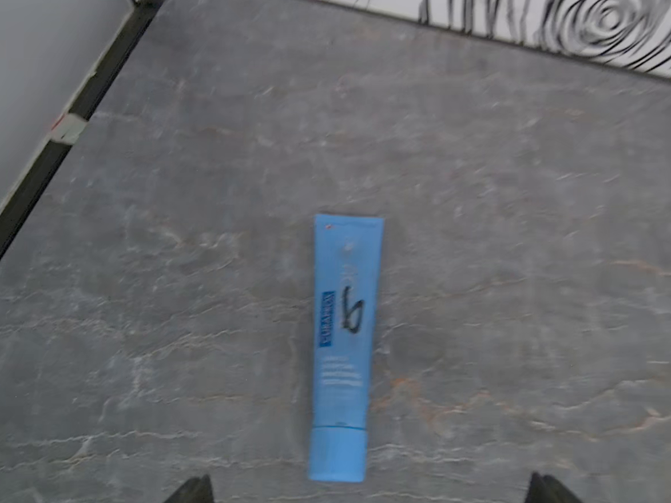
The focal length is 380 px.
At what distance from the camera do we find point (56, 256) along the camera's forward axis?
26.6 centimetres

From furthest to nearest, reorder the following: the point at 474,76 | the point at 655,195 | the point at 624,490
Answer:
the point at 474,76 → the point at 655,195 → the point at 624,490

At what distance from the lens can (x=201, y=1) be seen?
367mm

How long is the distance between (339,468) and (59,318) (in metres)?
0.192

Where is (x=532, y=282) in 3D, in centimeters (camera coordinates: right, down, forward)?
(13.2, 1.9, 24.5)

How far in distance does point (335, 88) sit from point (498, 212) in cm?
16.0

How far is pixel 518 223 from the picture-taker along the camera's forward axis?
0.864 feet

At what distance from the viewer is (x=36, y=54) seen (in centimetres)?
34.3

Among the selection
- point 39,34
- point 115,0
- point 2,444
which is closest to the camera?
point 2,444

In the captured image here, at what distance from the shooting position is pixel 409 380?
0.730ft

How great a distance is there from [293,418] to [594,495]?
171 mm

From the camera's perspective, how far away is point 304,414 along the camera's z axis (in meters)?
0.217

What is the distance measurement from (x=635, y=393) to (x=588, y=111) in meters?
0.210

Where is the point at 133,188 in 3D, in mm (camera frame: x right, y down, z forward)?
(-139, -40, 285)

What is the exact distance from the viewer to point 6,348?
0.242m

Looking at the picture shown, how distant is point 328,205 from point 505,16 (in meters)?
0.246

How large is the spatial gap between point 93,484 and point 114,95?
0.259m

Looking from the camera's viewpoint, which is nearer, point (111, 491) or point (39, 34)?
point (111, 491)

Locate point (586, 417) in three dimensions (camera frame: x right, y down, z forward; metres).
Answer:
(0.148, 0.091, 0.209)

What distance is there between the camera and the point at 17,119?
33.8cm

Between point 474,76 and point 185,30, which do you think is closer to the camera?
point 474,76

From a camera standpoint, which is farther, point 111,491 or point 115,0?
point 115,0

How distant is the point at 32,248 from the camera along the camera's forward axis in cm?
26.9
